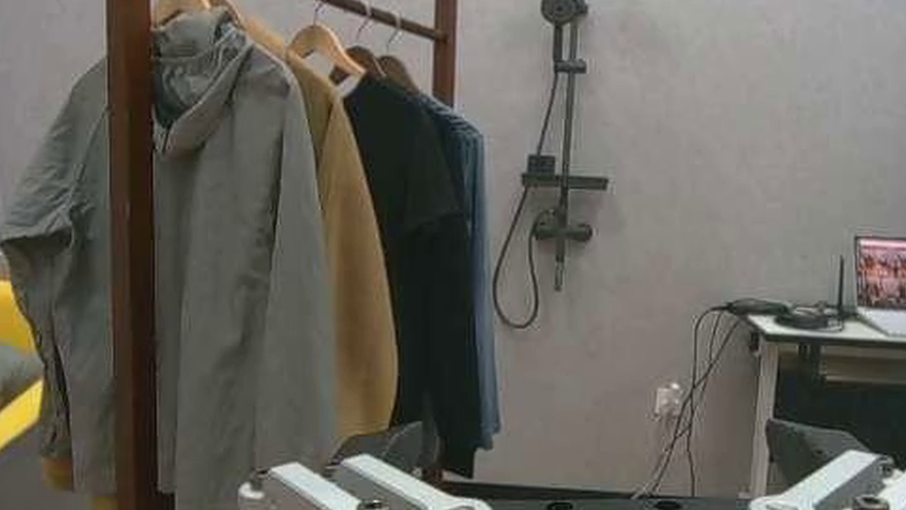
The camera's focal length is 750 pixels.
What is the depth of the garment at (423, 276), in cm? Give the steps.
Real size: about 64.6 cm
Edge pixels: (395, 89), (452, 468)
Size in pixels = sqrt((452 - 395)^2 + (468 - 89)^2) = 383 px
Depth = focal length * real size / size in pixels = 750 * 64.6 / 383 = 126.5 cm
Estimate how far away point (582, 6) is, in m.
2.275
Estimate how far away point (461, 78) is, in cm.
241.3
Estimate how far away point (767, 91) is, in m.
2.406
